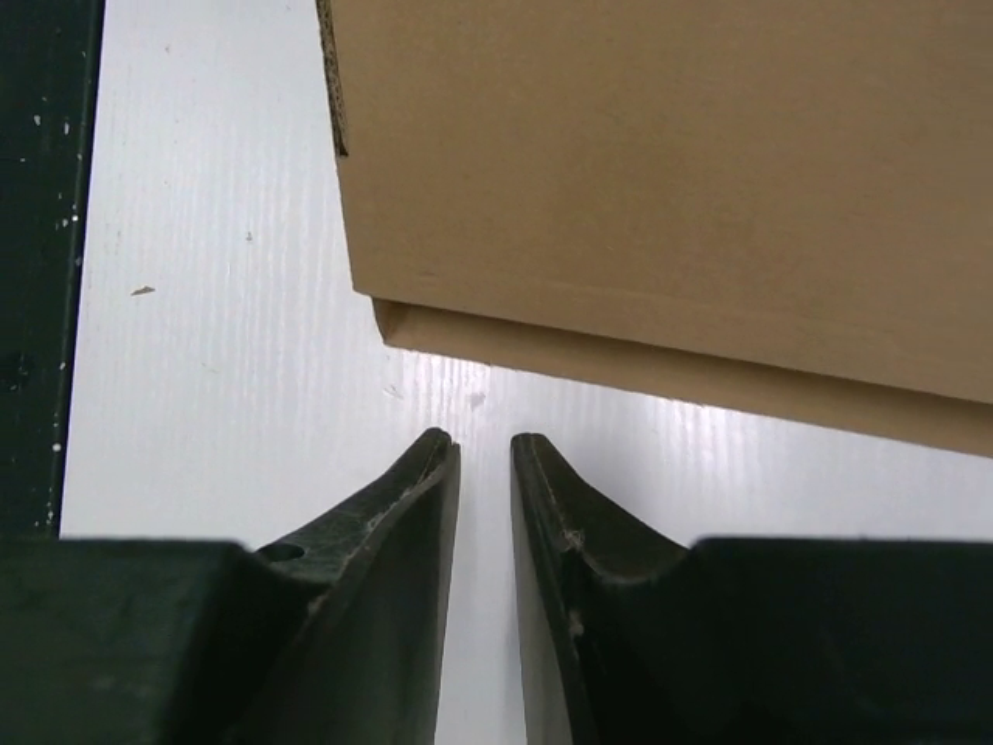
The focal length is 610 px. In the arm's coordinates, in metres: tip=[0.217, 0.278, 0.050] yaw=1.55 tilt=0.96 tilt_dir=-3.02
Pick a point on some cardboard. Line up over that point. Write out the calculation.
Cardboard: pixel (722, 202)
Spot straight below the gripper: (510, 438)
Gap right in the image ≈ 0.055 m
Gap up in the image ≈ 0.053 m
Image right, in the arm's axes = (cos(yaw), sin(yaw)) = (cos(1.55), sin(1.55)) = (0.021, 1.000)
Image up, in the arm's axes = (-sin(yaw), cos(yaw)) = (-1.000, 0.021)
Move = gap right * image right + gap up * image up = 0.055 * (0.021, 1.000) + 0.053 * (-1.000, 0.021) = (-0.052, 0.056) m
New position = tip + move = (0.217, 0.278) + (-0.052, 0.056) = (0.165, 0.334) m
Distance to move = sqrt((-0.052)^2 + 0.056^2) = 0.076 m
Lined up already (within 0.02 m)? 0.076 >= 0.02, so no
